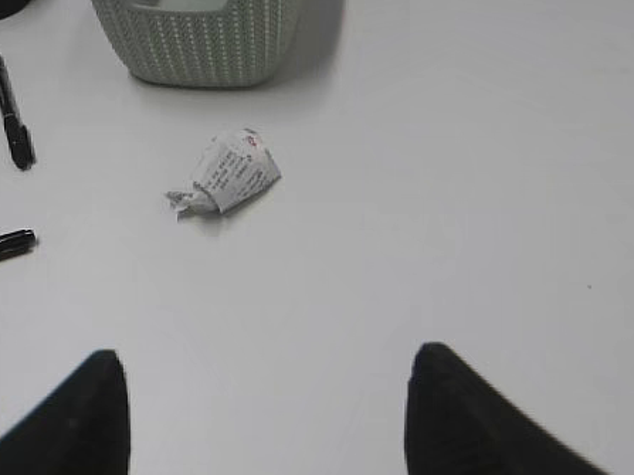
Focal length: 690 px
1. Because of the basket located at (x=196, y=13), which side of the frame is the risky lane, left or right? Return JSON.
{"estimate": "left"}
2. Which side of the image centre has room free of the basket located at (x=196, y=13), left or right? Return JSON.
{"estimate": "right"}
